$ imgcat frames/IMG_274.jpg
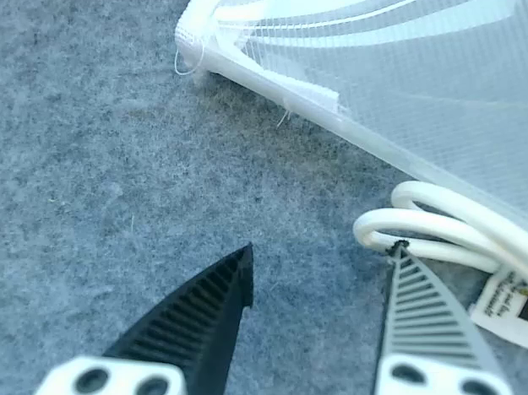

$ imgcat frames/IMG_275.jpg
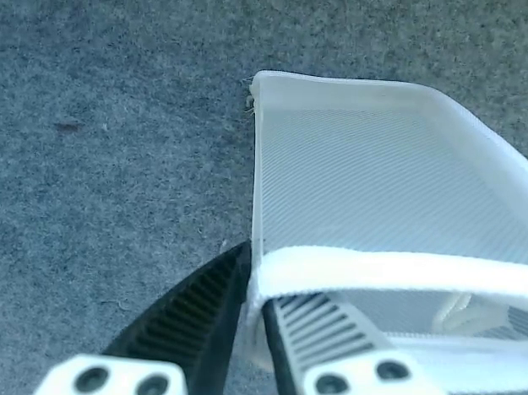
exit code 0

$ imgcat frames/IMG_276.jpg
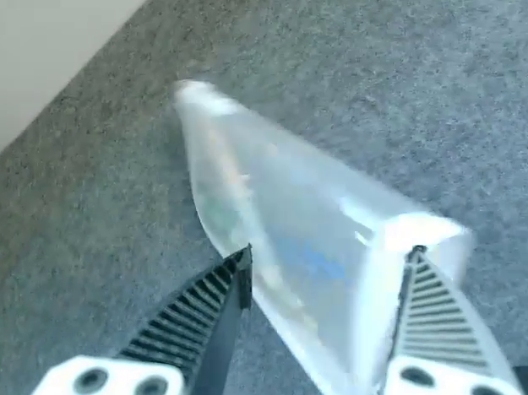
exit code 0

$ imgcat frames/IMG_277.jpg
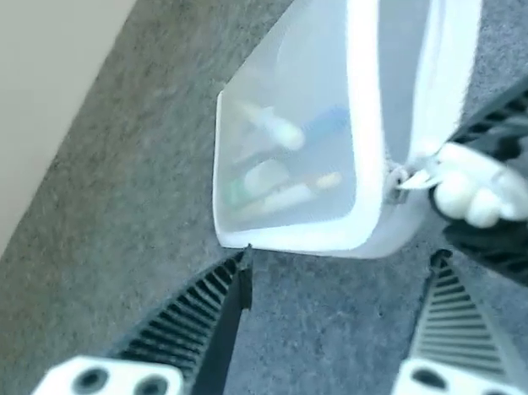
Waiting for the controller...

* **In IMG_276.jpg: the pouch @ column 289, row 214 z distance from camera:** 30 cm
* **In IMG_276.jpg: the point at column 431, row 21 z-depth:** 31 cm
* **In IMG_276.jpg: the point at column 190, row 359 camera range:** 9 cm
